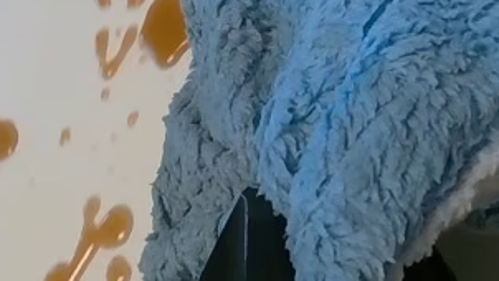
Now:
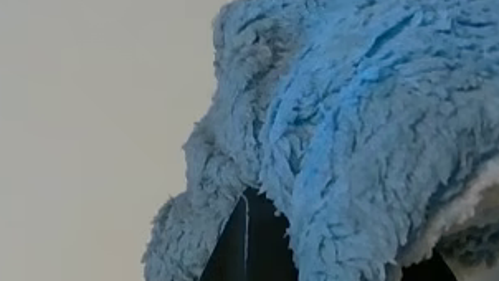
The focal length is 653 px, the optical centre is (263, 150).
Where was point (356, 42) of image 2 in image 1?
moved
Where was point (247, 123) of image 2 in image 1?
moved
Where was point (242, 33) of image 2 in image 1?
moved
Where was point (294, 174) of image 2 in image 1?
moved
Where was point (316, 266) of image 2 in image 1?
moved
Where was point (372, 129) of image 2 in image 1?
moved
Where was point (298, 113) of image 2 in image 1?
moved
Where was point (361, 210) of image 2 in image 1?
moved
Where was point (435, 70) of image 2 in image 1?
moved
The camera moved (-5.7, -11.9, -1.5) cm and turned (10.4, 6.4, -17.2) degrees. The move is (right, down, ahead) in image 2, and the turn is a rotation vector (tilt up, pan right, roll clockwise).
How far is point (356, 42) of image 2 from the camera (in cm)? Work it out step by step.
In image 1: it moved, so can't triangulate
Depth by eye ~ 10.5 cm
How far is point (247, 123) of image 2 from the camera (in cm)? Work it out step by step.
In image 1: it moved, so can't triangulate
Depth by eye ~ 11.3 cm
